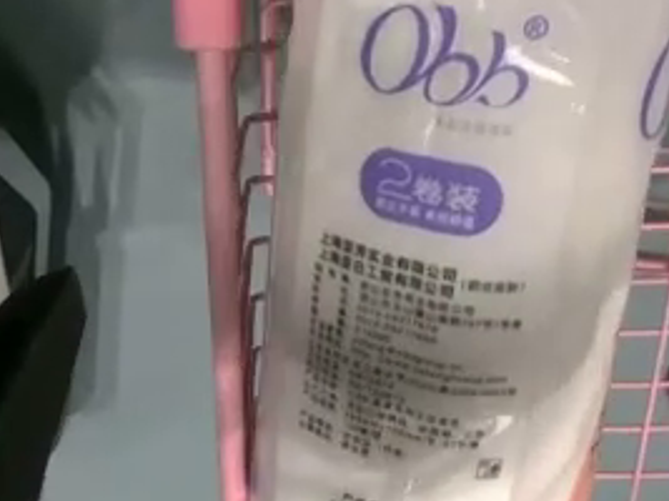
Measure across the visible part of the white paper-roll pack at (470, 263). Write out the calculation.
Actual size ≈ 6.8 cm
Endpoints: (273, 247), (630, 276)
Size in pixels = sqrt((630 - 273)^2 + (276 - 247)^2) = 358 px
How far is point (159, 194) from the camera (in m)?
0.90
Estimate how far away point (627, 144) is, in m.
0.14
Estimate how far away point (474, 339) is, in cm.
14.6
